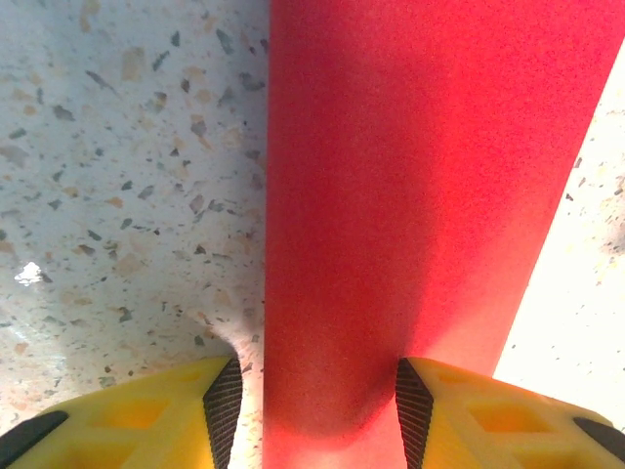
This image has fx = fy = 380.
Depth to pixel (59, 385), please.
0.078 metres
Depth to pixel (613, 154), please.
0.107 metres
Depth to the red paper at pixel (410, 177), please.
0.080 metres
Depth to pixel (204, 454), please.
0.069 metres
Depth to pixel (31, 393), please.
0.077 metres
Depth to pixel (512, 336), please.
0.128 metres
